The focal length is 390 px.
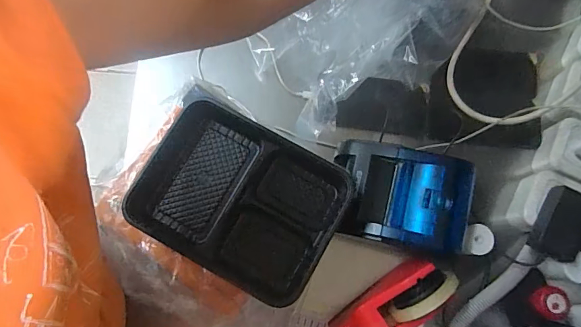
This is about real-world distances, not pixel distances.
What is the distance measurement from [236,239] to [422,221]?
0.727ft

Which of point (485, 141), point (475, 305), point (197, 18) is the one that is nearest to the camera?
point (197, 18)

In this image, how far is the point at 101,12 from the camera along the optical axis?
0.225 meters

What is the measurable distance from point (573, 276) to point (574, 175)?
134 mm

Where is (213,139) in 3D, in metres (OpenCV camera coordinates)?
(-0.093, -0.029, 0.479)

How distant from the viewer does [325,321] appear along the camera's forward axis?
0.536m

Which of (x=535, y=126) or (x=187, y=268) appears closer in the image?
(x=187, y=268)

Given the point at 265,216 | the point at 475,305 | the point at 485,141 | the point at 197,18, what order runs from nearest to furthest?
1. the point at 197,18
2. the point at 265,216
3. the point at 475,305
4. the point at 485,141

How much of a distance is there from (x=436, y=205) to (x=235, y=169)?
0.244 m

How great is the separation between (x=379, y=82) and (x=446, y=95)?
101 millimetres

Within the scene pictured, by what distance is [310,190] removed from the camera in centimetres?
46.1

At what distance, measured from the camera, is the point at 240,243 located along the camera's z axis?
1.455 feet

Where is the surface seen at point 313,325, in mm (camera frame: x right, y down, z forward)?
(31, 223, 537)

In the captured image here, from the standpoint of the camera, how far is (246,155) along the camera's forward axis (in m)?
0.475

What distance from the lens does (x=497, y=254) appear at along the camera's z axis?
0.571 m

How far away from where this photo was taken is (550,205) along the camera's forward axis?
517 mm

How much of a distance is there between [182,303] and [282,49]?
37.2 centimetres

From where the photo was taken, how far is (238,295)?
18.15 inches

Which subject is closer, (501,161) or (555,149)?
(555,149)

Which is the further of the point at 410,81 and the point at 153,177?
the point at 410,81

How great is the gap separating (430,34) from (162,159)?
0.404 metres

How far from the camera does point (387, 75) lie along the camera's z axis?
607 mm

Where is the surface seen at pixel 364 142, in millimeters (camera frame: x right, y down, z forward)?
(96, -27, 514)
